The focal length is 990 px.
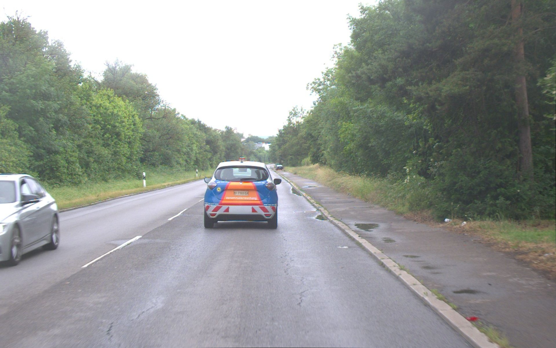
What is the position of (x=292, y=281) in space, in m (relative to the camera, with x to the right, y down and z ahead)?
(0.21, 1.40, 12.64)

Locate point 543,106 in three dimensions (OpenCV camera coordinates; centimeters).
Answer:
(605, -143, 2243)

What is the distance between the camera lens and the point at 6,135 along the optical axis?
4036 centimetres

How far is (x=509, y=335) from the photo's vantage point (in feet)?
27.4

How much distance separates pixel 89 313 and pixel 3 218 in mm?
5917

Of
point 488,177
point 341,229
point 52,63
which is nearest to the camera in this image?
point 488,177

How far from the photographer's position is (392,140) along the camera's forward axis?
106ft

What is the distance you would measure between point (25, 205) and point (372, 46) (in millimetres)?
20269

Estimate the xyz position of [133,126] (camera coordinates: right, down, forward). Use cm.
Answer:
(-1026, -317, 7153)

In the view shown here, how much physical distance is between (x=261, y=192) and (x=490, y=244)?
21.8 feet

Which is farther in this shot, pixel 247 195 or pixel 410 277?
pixel 247 195

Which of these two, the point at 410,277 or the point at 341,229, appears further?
the point at 341,229

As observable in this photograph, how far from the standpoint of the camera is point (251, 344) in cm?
839

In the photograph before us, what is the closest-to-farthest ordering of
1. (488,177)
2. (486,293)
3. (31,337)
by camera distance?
1. (31,337)
2. (486,293)
3. (488,177)

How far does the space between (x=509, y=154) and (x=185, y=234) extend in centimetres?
721

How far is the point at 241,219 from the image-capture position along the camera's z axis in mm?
21741

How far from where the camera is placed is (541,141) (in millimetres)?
24641

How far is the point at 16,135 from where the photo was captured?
4603cm

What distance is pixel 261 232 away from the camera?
2178 centimetres

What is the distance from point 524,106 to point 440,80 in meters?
1.89

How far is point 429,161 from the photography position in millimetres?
26309

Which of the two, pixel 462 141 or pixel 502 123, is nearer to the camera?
pixel 502 123

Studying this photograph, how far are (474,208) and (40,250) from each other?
9703 millimetres
